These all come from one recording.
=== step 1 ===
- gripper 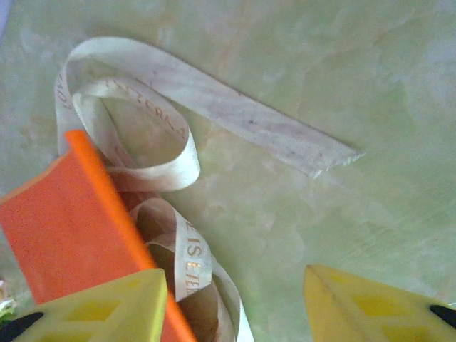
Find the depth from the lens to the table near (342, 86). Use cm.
13.8 cm

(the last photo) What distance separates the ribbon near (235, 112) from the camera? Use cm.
16.8 cm

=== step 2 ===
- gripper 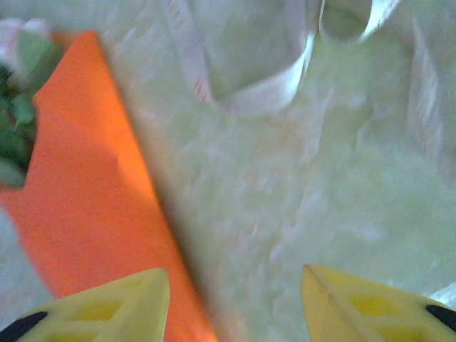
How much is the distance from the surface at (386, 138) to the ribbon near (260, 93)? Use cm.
9.6 cm

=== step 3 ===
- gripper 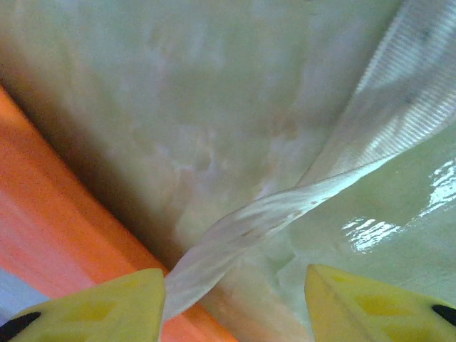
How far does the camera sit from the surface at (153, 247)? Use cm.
16.6 cm

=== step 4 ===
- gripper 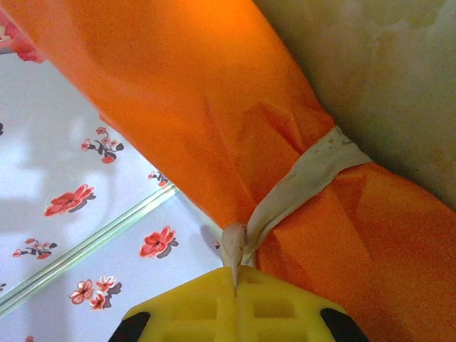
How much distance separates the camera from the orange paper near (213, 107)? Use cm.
7.8 cm

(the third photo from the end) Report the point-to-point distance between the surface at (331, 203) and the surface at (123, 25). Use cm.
25.4 cm

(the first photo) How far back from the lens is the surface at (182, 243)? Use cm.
18.2 cm

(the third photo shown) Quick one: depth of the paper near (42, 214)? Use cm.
11.5 cm

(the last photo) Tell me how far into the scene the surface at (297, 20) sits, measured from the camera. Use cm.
9.1 cm

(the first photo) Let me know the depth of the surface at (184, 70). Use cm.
17.7 cm

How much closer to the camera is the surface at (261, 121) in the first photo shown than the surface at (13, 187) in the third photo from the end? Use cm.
16.8 cm

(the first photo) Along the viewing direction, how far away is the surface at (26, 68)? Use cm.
25.1 cm

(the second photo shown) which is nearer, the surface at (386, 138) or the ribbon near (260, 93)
the surface at (386, 138)

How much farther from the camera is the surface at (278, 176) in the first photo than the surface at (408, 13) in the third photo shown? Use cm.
10.3 cm

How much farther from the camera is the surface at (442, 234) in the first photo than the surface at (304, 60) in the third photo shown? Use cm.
5.6 cm

